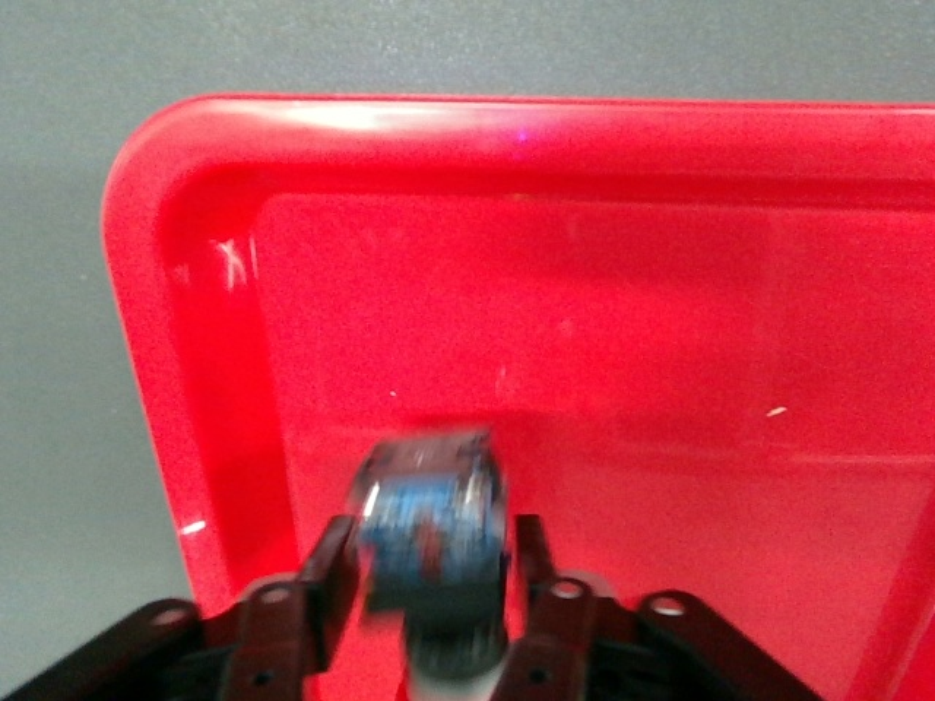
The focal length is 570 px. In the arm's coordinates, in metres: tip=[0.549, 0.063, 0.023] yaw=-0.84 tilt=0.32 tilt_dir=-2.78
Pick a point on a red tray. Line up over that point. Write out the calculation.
Red tray: at (677, 298)
Spot straight below the gripper: (436, 570)
Offset right in the picture ≈ 0.064 m
Offset up in the picture ≈ 0.076 m
Picture right, in the arm's axes = (cos(yaw), sin(yaw)) = (cos(-0.84), sin(-0.84)) = (0.667, -0.745)
Picture up, in the arm's axes = (-sin(yaw), cos(yaw)) = (0.745, 0.667)
Move = offset right × picture right + offset up × picture up = 0.064 × (0.667, -0.745) + 0.076 × (0.745, 0.667) = (0.099, 0.003) m
Goal = tip + move = (0.549, 0.063) + (0.099, 0.003) = (0.648, 0.066) m
Length of the move = √(0.099² + 0.003²) = 0.099 m
Lined up to begin with (within 0.02 m)? 0.099 ≥ 0.02, so no
